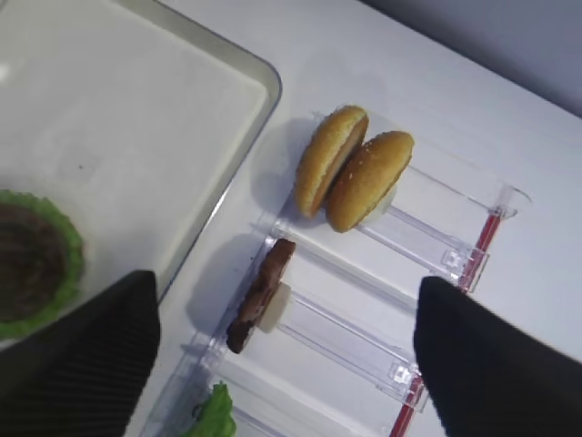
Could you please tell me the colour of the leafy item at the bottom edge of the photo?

Bright green

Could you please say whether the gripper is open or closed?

Open

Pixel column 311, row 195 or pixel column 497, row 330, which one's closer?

pixel column 497, row 330

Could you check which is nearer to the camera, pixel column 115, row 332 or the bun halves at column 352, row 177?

pixel column 115, row 332

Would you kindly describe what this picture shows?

Two golden-brown bun pieces, a dark brown patty-like item and a green leafy item sit in a clear rack on a white surface, beside a pale tray holding a round dark item with a green edge, with dark gripper fingers in view.

